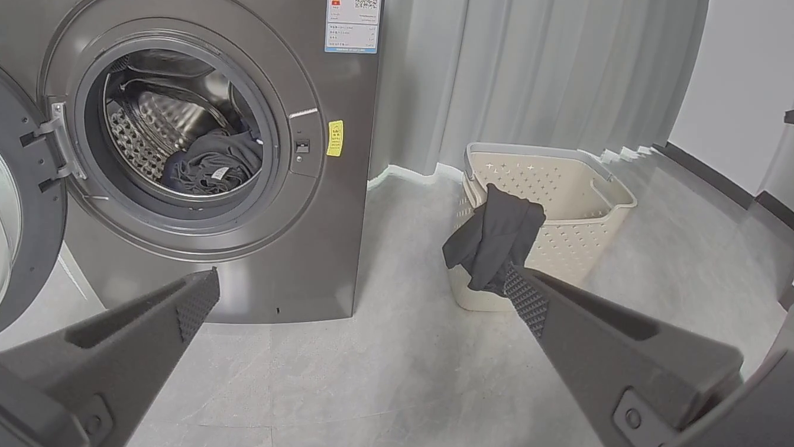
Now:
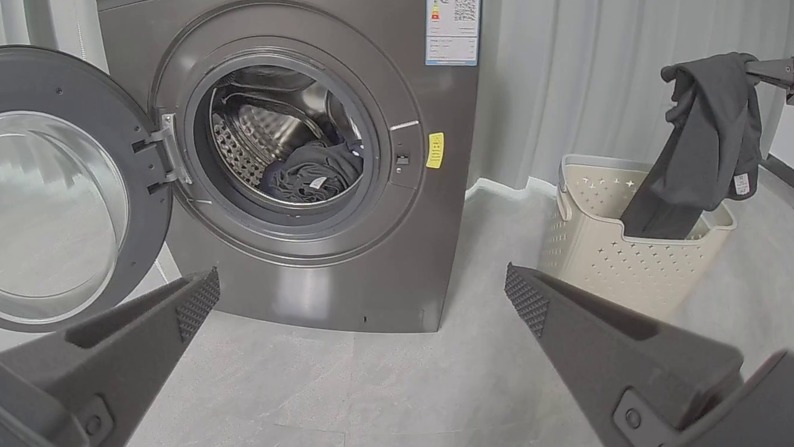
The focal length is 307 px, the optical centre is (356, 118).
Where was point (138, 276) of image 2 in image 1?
[38, 282]
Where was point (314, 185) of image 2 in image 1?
[216, 176]
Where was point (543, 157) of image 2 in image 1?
[451, 144]
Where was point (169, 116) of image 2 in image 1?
[59, 105]
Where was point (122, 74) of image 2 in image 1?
[10, 59]
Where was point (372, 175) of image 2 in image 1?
[273, 164]
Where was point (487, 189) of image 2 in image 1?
[397, 175]
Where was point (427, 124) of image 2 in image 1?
[326, 111]
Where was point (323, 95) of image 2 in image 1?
[225, 81]
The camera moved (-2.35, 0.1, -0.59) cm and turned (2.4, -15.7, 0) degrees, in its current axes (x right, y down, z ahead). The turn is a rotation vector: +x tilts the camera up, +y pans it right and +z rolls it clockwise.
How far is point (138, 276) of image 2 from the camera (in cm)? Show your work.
In image 1: (38, 282)
Lens distortion: too large to triangulate
Depth ≈ 43.3 cm
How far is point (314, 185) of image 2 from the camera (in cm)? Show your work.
In image 1: (216, 176)
Lens distortion: too large to triangulate
Depth ≈ 58.7 cm
